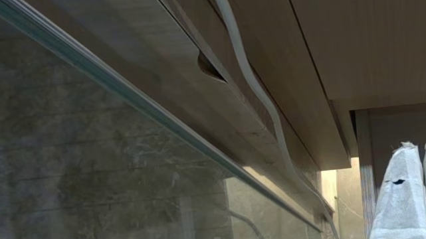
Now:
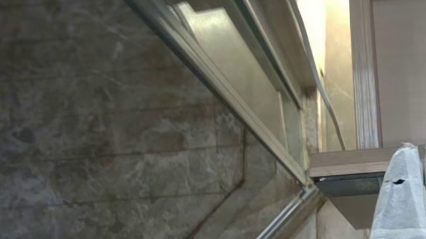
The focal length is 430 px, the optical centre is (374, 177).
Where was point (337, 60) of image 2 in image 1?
[349, 183]
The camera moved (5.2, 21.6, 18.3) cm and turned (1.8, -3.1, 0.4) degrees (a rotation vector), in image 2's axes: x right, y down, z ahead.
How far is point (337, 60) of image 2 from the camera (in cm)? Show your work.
Match in image 1: (349, 183)
Lens distortion: small
Corrected for the turn = (349, 183) rotated by (-1.8, 3.1, -0.4) degrees = (372, 197)
Shift in y = 197 − 60 = 137 px
Pixels from centre = 197 − 177 = 20 px
Depth = (focal length × move down − pixels from centre × move ahead) / shift = (430 × 21.6 − 20 × 18.3) / 137 = (9288 − 366) / 137 = 8922 / 137 = 65.1 cm
